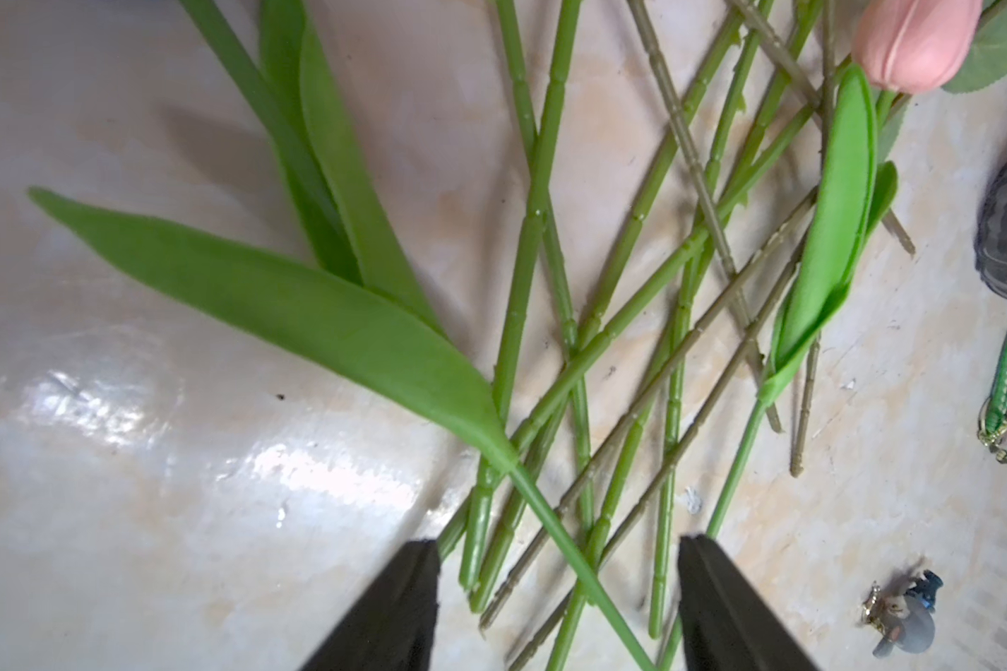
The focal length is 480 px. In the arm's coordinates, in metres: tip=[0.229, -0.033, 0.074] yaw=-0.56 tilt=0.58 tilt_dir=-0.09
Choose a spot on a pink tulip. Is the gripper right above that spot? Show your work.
Pink tulip: pixel (918, 25)
Going straight down, the gripper lands at: (487, 471)
Offset right in the picture ≈ 0.141 m
Offset up in the picture ≈ 0.114 m
Picture right, in the arm's axes = (cos(yaw), sin(yaw)) = (cos(-0.56), sin(-0.56)) = (0.847, -0.531)
Picture up, in the arm's axes = (-sin(yaw), cos(yaw)) = (0.531, 0.847)
Move = offset right × picture right + offset up × picture up = 0.141 × (0.847, -0.531) + 0.114 × (0.531, 0.847) = (0.180, 0.022) m
Target = tip + move = (0.229, -0.033) + (0.180, 0.022) = (0.409, -0.011) m
Length of the move = √(0.180² + 0.022²) = 0.181 m
Lined up (within 0.02 m)? 0.181 ≥ 0.02, so no
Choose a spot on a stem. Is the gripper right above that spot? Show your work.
Stem: pixel (621, 537)
Going straight down, the gripper lands at: (487, 471)
Offset right in the picture ≈ 0.062 m
Offset up in the picture ≈ -0.057 m
Picture right, in the arm's axes = (cos(yaw), sin(yaw)) = (cos(-0.56), sin(-0.56)) = (0.847, -0.531)
Picture up, in the arm's axes = (-sin(yaw), cos(yaw)) = (0.531, 0.847)
Move = offset right × picture right + offset up × picture up = 0.062 × (0.847, -0.531) + (-0.057) × (0.531, 0.847) = (0.022, -0.081) m
Target = tip + move = (0.229, -0.033) + (0.022, -0.081) = (0.251, -0.114) m
Length of the move = √(0.022² + (-0.081)²) = 0.084 m
Lined up (within 0.02 m)? 0.084 ≥ 0.02, so no
